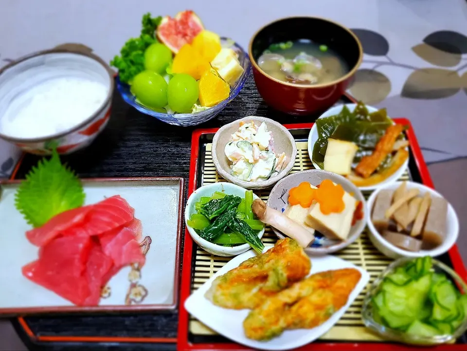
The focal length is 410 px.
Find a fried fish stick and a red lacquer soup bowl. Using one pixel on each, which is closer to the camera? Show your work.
Fried fish stick: pixel (301, 304), depth: about 32.7 cm
Red lacquer soup bowl: pixel (298, 91), depth: about 38.0 cm
Comparison: 32.7 < 38.0
Closer: fried fish stick
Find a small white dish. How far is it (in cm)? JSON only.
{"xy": [314, 138], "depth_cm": 38.3}
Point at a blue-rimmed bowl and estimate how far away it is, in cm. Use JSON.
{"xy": [198, 115], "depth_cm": 41.5}
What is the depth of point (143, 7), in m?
0.54
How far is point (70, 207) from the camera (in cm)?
34.5
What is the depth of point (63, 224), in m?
0.34
